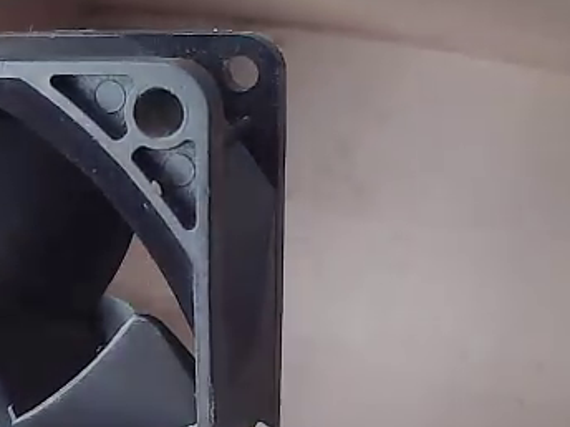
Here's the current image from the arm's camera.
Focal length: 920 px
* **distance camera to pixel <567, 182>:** 233 mm
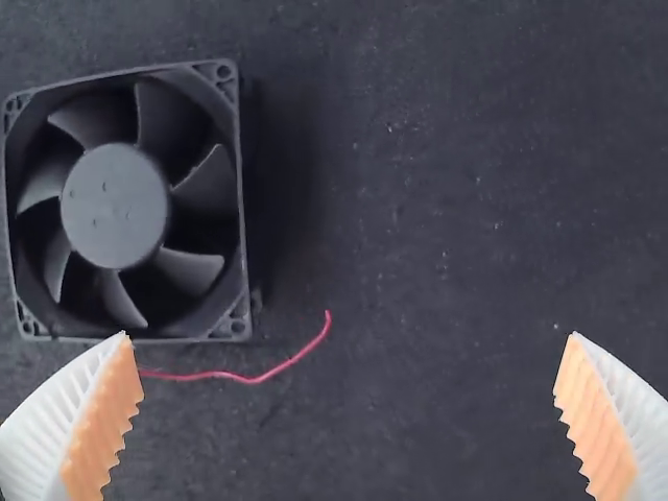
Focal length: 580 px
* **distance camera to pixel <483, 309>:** 216 mm
